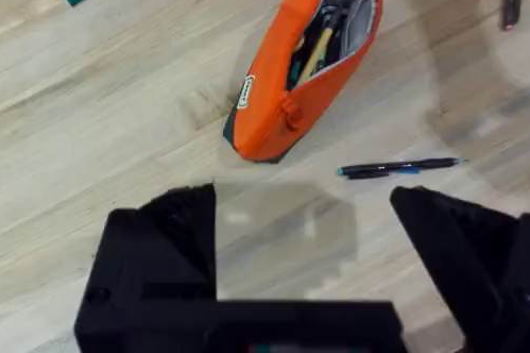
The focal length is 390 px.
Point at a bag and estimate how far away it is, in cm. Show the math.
Location: (288, 77)
Endpoints: (259, 47), (341, 88)
Span in the image = √((341 − 259)² + (88 − 47)²) = 92 px
Real span ≈ 10.0 cm
Distance from the camera = focal length × real span ÷ span in the image = 390 × 10.0 ÷ 92 = 42.4 cm
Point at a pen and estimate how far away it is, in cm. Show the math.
Location: (400, 167)
Endpoints: (338, 173), (461, 163)
Span in the image = √((461 − 338)² + (173 − 163)²) = 123 px
Real span ≈ 14.5 cm
Distance from the camera = focal length × real span ÷ span in the image = 390 × 14.5 ÷ 123 = 46.0 cm
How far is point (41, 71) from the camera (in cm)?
48.6
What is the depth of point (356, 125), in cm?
46.3
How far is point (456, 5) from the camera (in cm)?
47.4
